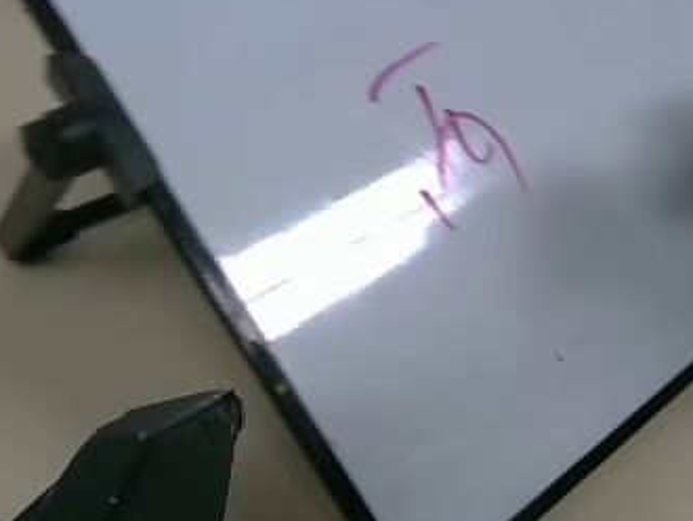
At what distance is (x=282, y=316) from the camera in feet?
0.606

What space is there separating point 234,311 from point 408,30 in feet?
0.298

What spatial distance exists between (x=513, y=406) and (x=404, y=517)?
0.131ft

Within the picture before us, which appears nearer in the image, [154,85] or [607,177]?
[154,85]

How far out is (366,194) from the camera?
0.202 metres

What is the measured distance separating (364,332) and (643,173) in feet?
0.344

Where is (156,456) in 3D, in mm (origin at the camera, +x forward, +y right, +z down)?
(78, -18, 18)

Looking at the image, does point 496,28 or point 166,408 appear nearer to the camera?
point 166,408

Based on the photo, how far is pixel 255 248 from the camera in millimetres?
188

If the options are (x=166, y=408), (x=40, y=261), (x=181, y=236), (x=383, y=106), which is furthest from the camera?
(x=40, y=261)

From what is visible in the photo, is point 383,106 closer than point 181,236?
No

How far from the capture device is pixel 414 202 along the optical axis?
206mm

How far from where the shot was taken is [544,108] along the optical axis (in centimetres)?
23.2

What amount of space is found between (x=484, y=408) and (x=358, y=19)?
0.102 m

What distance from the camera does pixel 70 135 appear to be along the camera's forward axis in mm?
176

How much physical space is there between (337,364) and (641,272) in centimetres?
9.6

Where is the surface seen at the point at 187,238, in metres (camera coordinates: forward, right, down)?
(0.183, -0.033, -0.004)

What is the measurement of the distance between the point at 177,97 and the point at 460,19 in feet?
0.272

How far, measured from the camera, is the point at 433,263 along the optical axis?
0.665 ft

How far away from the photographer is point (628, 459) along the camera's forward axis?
207mm

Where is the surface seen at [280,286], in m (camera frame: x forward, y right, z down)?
(0.187, -0.014, 0.006)

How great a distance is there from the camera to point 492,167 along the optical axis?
219 mm

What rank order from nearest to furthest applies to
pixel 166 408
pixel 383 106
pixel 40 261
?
pixel 166 408, pixel 383 106, pixel 40 261
